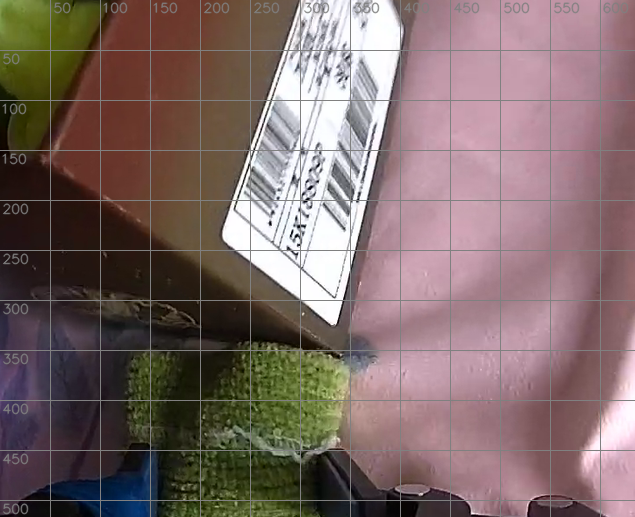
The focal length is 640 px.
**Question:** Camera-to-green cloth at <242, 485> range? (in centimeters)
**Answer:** Close to 12.7cm.

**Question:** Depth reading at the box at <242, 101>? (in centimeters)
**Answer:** Somewhere near 11.9cm.

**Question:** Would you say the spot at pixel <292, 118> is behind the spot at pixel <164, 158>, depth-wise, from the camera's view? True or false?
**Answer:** True.

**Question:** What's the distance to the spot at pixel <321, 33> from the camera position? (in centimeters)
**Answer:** Maybe 14.3cm.

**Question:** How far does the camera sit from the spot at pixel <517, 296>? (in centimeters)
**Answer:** Approximately 16.2cm.

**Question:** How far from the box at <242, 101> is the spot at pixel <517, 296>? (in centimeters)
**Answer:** Close to 8.7cm.

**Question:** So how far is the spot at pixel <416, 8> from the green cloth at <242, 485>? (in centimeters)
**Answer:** 16.4cm

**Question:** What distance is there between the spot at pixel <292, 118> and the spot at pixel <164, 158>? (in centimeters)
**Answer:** 4.1cm

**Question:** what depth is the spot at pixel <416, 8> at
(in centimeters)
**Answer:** Looks like 21.1cm.

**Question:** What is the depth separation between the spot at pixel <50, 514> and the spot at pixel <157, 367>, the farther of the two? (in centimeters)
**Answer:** Around 7.3cm deeper.

